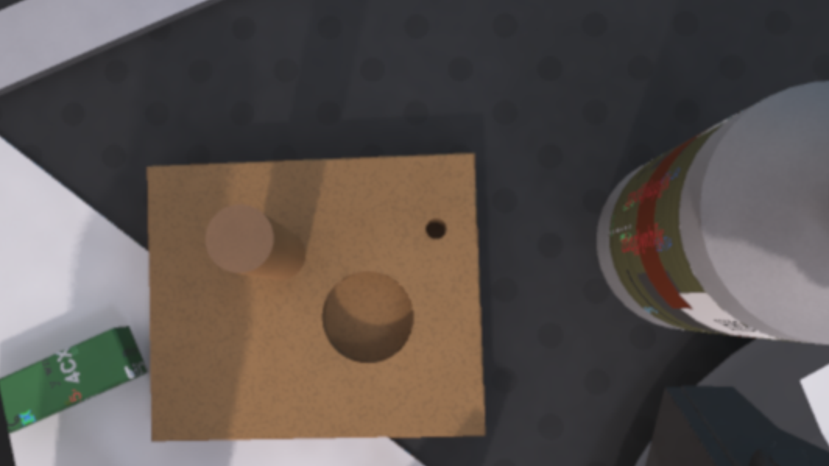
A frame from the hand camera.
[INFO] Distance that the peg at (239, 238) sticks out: 6 centimeters
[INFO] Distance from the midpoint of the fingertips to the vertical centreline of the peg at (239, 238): 4 centimeters
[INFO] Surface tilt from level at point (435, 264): 0°
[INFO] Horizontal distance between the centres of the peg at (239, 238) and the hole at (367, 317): 3 centimeters
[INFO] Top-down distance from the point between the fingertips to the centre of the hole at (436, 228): 5 centimeters
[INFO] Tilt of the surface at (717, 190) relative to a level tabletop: 58°
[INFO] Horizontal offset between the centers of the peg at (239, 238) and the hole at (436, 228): 5 centimeters
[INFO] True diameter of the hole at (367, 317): 3 centimeters
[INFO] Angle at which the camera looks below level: 85°
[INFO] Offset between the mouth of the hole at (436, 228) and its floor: 1 centimeter
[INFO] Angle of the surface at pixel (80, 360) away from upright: 90°
